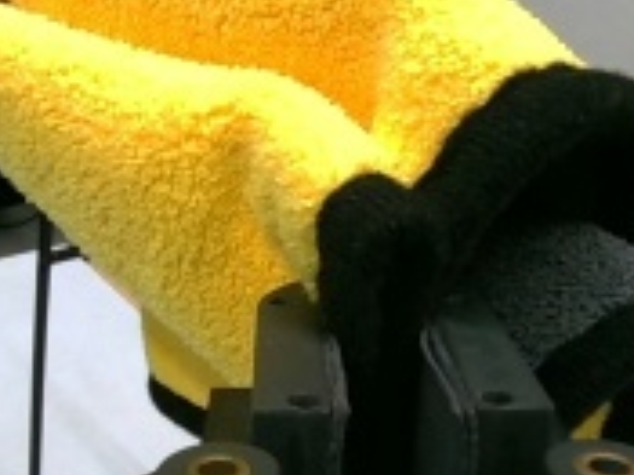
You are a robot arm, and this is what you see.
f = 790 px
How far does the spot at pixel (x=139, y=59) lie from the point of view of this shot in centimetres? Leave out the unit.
11.9

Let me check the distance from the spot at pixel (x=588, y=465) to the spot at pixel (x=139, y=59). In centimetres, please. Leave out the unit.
8.5

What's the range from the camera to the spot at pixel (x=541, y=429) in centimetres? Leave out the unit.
7.2

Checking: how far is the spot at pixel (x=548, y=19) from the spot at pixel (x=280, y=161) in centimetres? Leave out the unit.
138.8

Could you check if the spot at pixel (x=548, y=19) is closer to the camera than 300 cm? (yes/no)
yes

